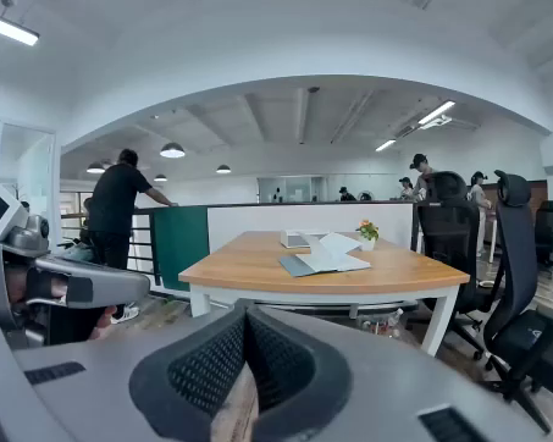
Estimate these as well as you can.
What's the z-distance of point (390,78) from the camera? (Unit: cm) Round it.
146 centimetres.

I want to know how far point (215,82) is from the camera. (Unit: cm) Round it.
155 centimetres.

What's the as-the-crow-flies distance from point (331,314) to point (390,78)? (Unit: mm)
2341 millimetres.

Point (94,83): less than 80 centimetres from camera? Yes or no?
No.

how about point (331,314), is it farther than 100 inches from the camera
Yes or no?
No.

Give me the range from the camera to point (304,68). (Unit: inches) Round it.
59 inches.

